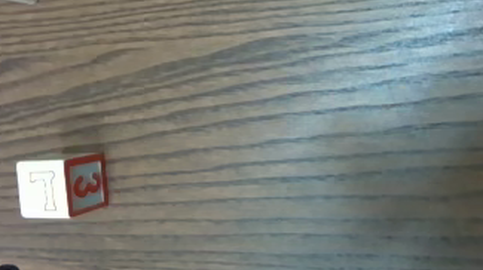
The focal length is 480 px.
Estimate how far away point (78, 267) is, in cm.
27.4
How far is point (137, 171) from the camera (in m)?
0.26
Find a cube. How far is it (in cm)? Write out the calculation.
Position in the image: (64, 184)
Edge pixels: (60, 159), (66, 216)
Size in pixels = √((66 − 60)² + (216 − 159)²) = 57 px
Physical size ≈ 2.9 cm
Distance from the camera = focal length × physical size ÷ size in pixels = 480 × 2.9 ÷ 57 = 24.4 cm
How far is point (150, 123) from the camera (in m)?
0.25
